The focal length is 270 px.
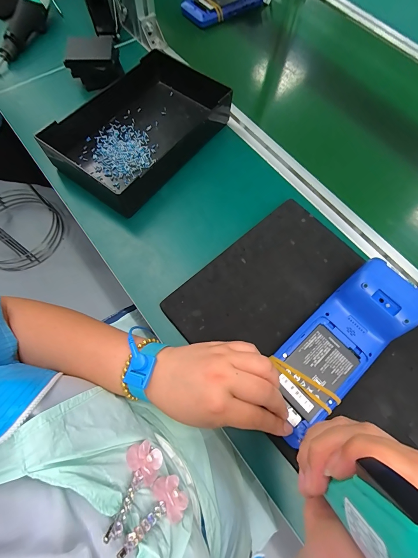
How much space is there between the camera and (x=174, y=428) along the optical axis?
1.076 feet

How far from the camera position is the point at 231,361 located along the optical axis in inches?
10.10

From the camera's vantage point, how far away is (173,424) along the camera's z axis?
33.0 centimetres

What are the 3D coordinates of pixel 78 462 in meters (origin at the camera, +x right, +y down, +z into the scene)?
(-0.101, 0.142, 0.210)

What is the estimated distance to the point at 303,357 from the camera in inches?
11.83

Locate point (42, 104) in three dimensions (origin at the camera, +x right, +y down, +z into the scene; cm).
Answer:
(-31.8, -33.2, 51.8)

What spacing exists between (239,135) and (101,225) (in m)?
0.280

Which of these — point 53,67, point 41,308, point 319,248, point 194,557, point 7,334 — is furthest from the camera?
point 53,67

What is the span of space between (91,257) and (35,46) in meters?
0.738

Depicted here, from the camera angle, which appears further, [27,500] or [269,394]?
[269,394]

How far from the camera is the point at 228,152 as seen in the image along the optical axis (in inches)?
17.46

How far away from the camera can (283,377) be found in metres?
0.293

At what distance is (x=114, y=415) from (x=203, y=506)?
138 millimetres

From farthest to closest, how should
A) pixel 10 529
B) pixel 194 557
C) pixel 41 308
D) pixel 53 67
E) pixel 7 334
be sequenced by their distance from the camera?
1. pixel 53 67
2. pixel 41 308
3. pixel 7 334
4. pixel 194 557
5. pixel 10 529

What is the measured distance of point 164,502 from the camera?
0.239m

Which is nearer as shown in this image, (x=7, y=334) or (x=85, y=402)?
(x=85, y=402)

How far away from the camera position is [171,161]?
1.297 feet

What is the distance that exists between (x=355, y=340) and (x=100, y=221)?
0.364m

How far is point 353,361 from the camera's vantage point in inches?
11.80

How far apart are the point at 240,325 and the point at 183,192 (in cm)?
21.7

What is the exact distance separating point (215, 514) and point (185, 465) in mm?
59

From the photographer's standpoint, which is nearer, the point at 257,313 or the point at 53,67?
the point at 257,313

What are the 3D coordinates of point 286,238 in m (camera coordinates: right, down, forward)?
(0.108, -0.056, 0.379)
